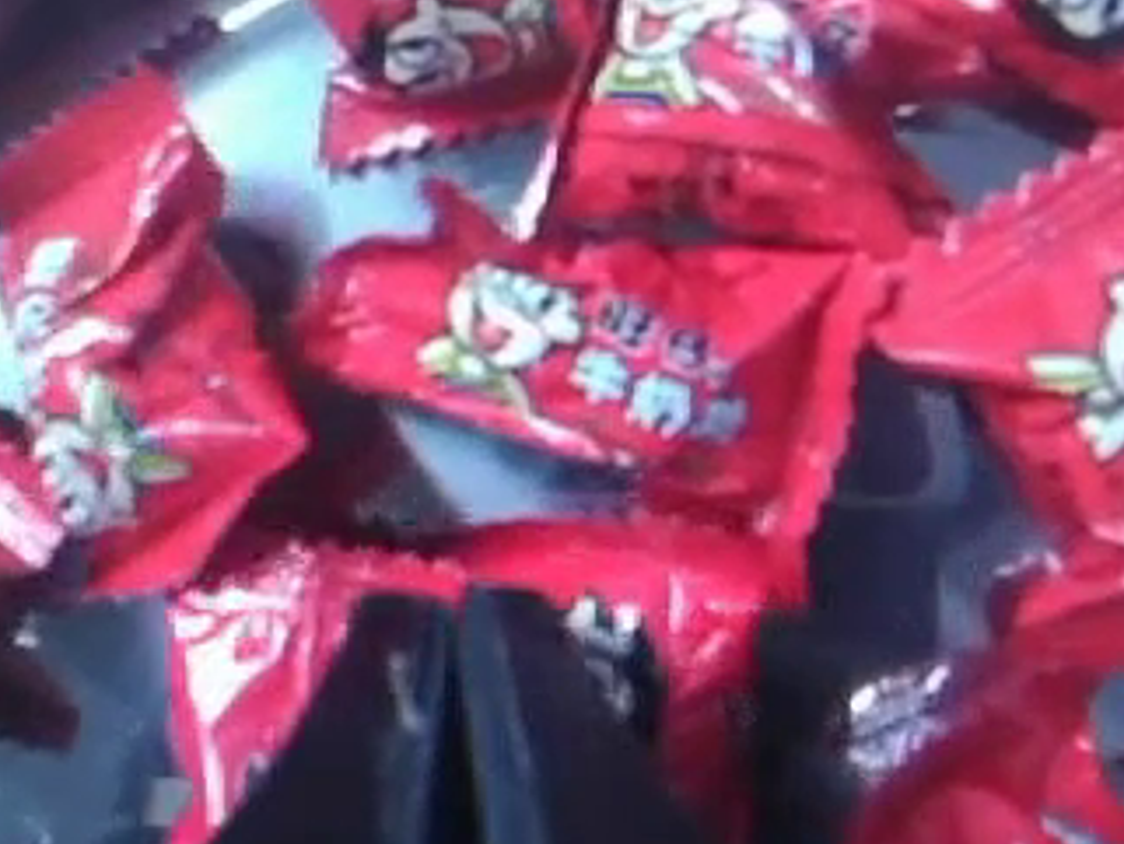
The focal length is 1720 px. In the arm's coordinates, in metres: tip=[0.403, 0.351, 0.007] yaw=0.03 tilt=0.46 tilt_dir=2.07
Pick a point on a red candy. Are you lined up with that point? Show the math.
Red candy: pixel (628, 600)
Spot straight below the gripper: (480, 693)
Gap right in the image ~ 0.011 m
Gap up in the image ~ 0.008 m
Image right, in the arm's axes = (cos(yaw), sin(yaw)) = (cos(0.03), sin(0.03)) = (1.000, 0.030)
Image up, in the arm's axes = (-sin(yaw), cos(yaw)) = (-0.030, 1.000)
Move = gap right * image right + gap up * image up = 0.011 * (1.000, 0.030) + 0.008 * (-0.030, 1.000) = (0.011, 0.008) m
New position = tip + move = (0.403, 0.351) + (0.011, 0.008) = (0.414, 0.359) m
Length of the move = sqrt(0.011**2 + 0.008**2) = 0.014 m
Lined up (within 0.02 m)? 0.014 < 0.02, so yes
